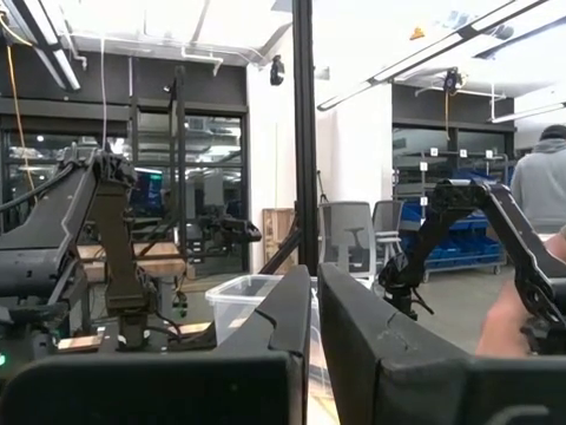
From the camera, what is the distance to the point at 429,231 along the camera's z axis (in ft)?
2.451

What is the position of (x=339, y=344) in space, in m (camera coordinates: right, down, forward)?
(0.012, 0.028, 0.080)

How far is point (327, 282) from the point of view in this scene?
0.296ft

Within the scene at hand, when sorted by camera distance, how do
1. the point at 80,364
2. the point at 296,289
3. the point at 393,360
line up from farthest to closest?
the point at 296,289, the point at 393,360, the point at 80,364

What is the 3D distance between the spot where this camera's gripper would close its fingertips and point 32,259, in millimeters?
342

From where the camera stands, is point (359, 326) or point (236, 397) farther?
point (359, 326)

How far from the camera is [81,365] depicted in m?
0.035

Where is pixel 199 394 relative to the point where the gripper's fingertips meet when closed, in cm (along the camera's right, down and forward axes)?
(-1.8, -0.3, -7.4)

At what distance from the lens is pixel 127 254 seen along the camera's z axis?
0.656 metres

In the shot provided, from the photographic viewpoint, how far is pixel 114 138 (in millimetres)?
4380

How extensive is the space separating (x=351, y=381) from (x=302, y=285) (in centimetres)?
2.4

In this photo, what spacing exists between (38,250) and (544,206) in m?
2.574

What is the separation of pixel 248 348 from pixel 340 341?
2.6 centimetres

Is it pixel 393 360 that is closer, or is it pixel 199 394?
pixel 199 394

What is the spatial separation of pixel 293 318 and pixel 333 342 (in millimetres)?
19

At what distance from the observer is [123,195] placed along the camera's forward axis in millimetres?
598

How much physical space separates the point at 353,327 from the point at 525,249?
1.813ft

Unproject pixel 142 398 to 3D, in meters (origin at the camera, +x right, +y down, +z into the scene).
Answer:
(-0.013, 0.017, 0.035)

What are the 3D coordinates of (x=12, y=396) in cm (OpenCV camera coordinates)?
(-2.5, 1.7, 3.5)

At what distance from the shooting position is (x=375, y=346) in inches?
2.44

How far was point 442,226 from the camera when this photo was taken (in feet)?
2.375

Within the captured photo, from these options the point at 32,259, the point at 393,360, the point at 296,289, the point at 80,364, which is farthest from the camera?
the point at 32,259

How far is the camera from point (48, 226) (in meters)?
0.394

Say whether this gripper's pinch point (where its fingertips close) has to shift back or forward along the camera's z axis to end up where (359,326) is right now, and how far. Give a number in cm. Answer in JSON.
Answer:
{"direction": "back", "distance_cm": 4.1}

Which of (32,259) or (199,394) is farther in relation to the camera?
(32,259)
